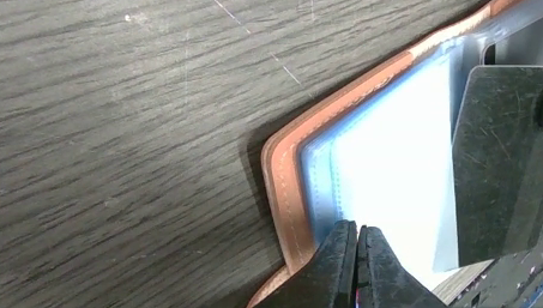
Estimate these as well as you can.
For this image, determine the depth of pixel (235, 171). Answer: Looks like 12.6 centimeters.
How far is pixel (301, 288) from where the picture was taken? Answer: Maybe 9.3 centimeters.
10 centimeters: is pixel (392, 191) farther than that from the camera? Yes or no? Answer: yes
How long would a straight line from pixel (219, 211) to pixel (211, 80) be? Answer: Looks like 3.2 centimeters.
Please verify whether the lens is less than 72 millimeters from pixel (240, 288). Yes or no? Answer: no
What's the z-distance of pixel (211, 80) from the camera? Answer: 11.5 centimeters.
